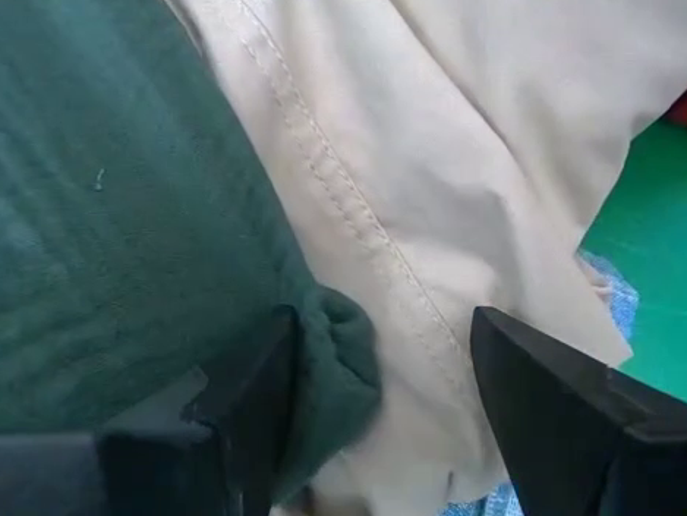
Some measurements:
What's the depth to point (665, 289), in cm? 19.5 cm
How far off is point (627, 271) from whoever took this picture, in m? 0.196 m
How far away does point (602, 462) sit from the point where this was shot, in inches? 2.5 in
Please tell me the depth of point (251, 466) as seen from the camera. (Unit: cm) 7.2 cm
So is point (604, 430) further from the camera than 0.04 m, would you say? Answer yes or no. yes
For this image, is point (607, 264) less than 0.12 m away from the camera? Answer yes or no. no
